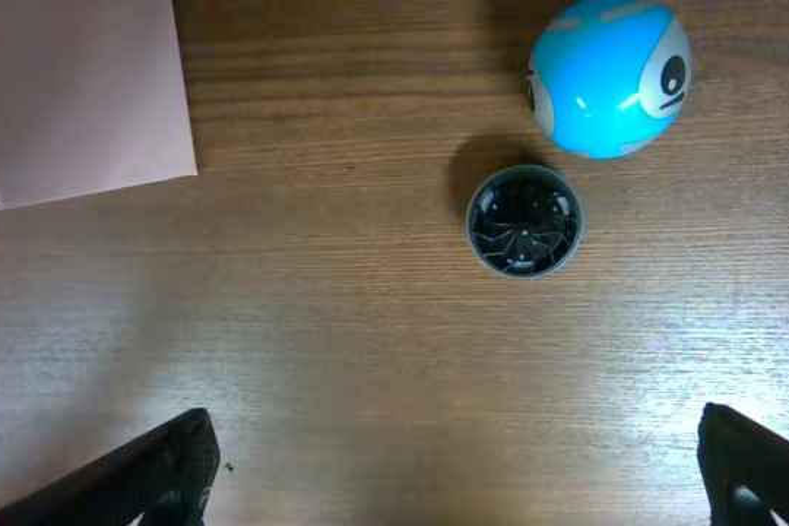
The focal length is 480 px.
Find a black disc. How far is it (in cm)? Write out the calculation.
Location: (525, 209)
Edge pixels: (468, 221), (582, 221)
Span in the image = 582 - 468 = 114 px
Real span ≈ 5.1 cm
Distance = focal length · real span / span in the image = 480 · 5.1 / 114 = 21.5 cm
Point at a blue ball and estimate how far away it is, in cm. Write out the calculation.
Location: (610, 75)
Edge pixels: (528, 79), (690, 79)
Span in the image = 690 - 528 = 162 px
Real span ≈ 5.7 cm
Distance = focal length · real span / span in the image = 480 · 5.7 / 162 = 16.9 cm
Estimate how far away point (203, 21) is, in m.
0.227
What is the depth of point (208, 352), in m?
0.283
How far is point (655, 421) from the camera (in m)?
0.262
